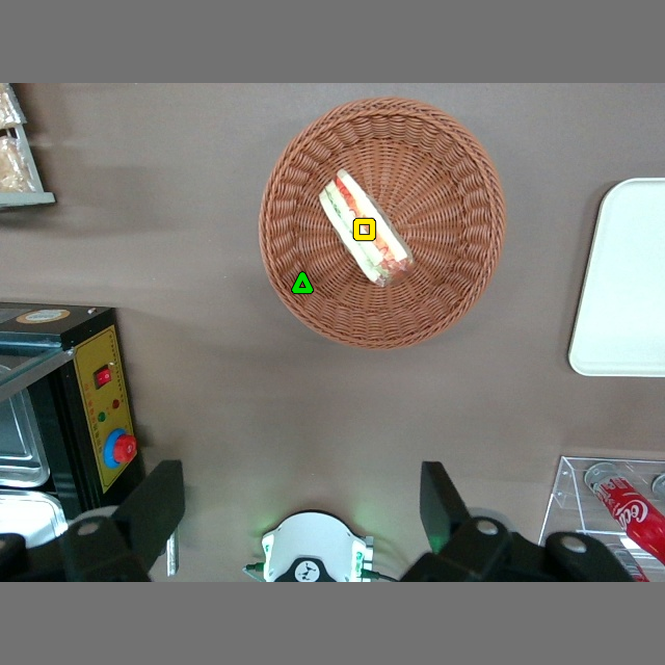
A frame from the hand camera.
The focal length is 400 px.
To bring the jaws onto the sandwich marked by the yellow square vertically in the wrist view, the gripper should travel 4.8 inches up.
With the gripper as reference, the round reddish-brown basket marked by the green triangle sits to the left.
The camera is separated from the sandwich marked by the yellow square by 17.3 inches.
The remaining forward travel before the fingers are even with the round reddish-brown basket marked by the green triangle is 15.6 inches.
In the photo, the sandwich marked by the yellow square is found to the right of the gripper.
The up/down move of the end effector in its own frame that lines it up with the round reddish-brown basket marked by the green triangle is 2.5 inches up.
